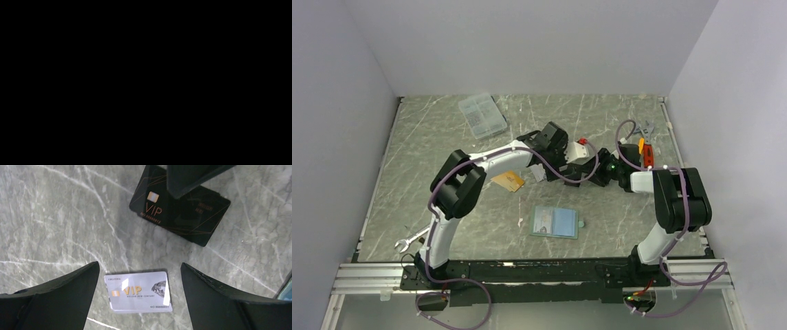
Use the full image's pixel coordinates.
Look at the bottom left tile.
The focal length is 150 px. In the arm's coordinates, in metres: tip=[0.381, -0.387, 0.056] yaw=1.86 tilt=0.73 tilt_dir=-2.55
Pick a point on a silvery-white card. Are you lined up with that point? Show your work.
Silvery-white card: pixel (139, 292)
Going straight down, the gripper lands at: (149, 256)
Gap right in the image ≈ -0.011 m
Gap up in the image ≈ -0.049 m
Image right, in the arm's axes = (cos(yaw), sin(yaw)) = (cos(1.86), sin(1.86)) = (-0.285, 0.958)
Image up, in the arm's axes = (-sin(yaw), cos(yaw)) = (-0.958, -0.285)
Move = gap right · image right + gap up · image up = -0.011 · (-0.285, 0.958) + (-0.049) · (-0.958, -0.285) = (0.050, 0.003) m
Goal = tip + move = (0.381, -0.387) + (0.050, 0.003) = (0.431, -0.384) m
Distance to move = √(0.050² + 0.003²) = 0.050 m
Lined up (within 0.02 m)? 0.050 ≥ 0.02, so no
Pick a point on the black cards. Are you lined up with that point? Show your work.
Black cards: pixel (179, 210)
Going straight down, the gripper lands at: (149, 256)
Gap right in the image ≈ 0.036 m
Gap up in the image ≈ 0.056 m
Image right, in the arm's axes = (cos(yaw), sin(yaw)) = (cos(1.86), sin(1.86)) = (-0.285, 0.958)
Image up, in the arm's axes = (-sin(yaw), cos(yaw)) = (-0.958, -0.285)
Move = gap right · image right + gap up · image up = 0.036 · (-0.285, 0.958) + 0.056 · (-0.958, -0.285) = (-0.064, 0.019) m
Goal = tip + move = (0.381, -0.387) + (-0.064, 0.019) = (0.317, -0.368) m
Distance to move = √((-0.064)² + 0.019²) = 0.067 m
Lined up (within 0.02 m)? 0.067 ≥ 0.02, so no
